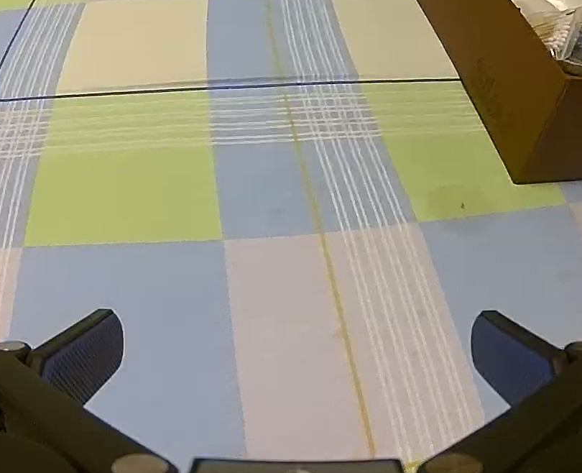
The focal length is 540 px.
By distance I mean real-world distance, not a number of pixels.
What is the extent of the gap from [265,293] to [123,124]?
20.2 cm

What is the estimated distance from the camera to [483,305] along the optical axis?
0.359 metres

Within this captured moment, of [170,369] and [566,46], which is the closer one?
[170,369]

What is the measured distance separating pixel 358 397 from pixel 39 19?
511 mm

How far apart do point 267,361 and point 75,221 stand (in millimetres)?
176

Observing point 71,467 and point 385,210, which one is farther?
point 385,210

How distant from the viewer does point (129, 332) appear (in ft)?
1.076

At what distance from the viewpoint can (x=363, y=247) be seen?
1.253 feet

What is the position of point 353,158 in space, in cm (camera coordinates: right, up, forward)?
(5.1, 6.3, 43.4)

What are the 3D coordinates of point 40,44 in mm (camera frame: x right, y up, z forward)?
(-265, 196, 495)

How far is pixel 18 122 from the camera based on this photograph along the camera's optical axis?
0.430 meters

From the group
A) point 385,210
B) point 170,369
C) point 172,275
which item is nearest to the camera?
point 170,369

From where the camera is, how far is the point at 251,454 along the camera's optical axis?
291 mm

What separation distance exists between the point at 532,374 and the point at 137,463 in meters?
0.079

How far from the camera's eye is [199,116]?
1.476ft

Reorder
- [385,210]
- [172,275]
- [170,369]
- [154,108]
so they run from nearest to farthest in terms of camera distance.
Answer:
1. [170,369]
2. [172,275]
3. [385,210]
4. [154,108]

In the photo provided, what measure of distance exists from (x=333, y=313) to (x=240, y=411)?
89mm

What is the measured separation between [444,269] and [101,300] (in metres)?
0.238

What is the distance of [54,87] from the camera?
18.06 inches

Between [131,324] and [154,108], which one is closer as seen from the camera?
[131,324]

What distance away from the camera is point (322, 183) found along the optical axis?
415 mm

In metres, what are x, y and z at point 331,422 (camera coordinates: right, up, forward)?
(0.024, -0.111, 0.305)

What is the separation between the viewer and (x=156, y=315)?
33.7cm
